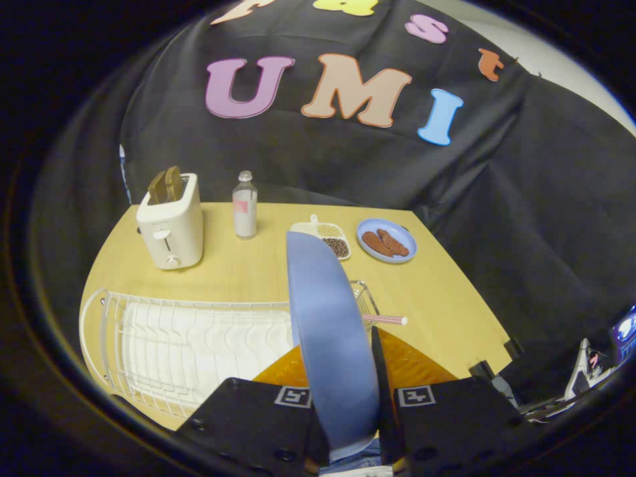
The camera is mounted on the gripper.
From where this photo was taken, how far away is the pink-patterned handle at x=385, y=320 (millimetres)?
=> Roughly 286 millimeters
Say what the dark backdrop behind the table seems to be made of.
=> Fabric
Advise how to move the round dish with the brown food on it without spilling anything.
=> Keep it level and move slowly
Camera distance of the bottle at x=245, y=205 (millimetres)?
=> Roughly 504 millimeters
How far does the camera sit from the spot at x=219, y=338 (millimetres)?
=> Roughly 322 millimeters
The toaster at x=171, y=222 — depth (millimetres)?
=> Roughly 347 millimeters
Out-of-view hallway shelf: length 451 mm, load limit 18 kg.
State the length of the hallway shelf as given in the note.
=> 451 mm
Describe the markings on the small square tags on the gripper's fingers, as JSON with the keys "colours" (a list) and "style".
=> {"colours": ["black", "white"], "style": "blocky, code-like marker"}
